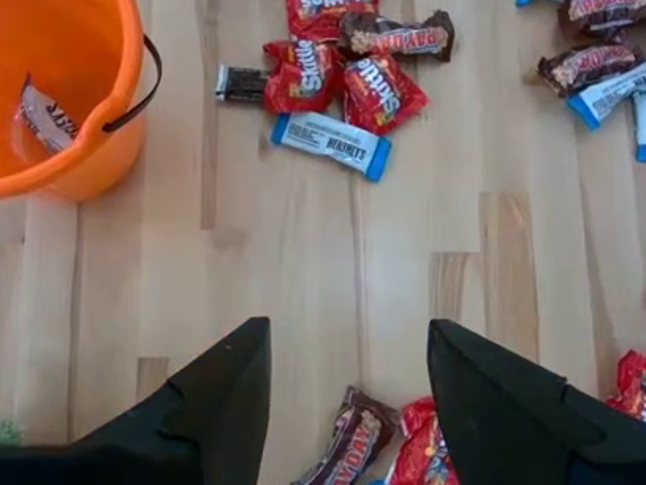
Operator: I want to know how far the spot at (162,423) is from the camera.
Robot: 2.4 in
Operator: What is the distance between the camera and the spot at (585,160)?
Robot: 17.0 in
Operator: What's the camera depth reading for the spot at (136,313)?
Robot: 14.9 in
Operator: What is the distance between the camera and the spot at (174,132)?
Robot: 15.9 in
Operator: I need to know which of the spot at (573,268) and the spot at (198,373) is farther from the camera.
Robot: the spot at (573,268)
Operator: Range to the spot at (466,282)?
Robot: 16.0 in
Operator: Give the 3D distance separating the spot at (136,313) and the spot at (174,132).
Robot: 5.7 in
